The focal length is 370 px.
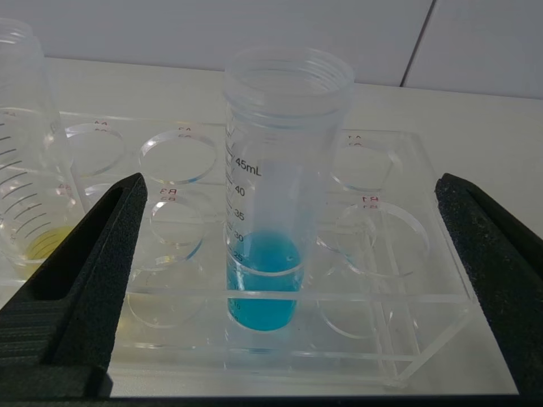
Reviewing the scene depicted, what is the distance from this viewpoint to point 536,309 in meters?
0.07

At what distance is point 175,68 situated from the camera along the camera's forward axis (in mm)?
322

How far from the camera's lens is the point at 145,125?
0.26 metres

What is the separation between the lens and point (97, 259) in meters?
0.08

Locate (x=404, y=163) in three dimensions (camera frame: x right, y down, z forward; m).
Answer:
(0.087, -0.026, 0.240)

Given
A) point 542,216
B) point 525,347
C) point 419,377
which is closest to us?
point 525,347

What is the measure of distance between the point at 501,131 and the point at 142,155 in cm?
28.0

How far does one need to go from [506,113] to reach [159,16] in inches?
12.20

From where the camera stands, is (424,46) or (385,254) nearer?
(385,254)

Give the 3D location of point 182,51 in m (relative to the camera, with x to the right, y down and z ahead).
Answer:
(-0.080, -0.137, 0.325)

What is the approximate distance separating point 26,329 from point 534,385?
0.10 m

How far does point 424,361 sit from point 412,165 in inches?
5.03

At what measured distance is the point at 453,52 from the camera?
0.33 m

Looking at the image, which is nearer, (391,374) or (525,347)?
(525,347)

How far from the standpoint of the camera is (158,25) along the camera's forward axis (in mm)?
310

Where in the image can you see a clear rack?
(415,306)

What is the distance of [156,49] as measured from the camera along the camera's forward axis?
323 mm

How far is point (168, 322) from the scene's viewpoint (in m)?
0.17
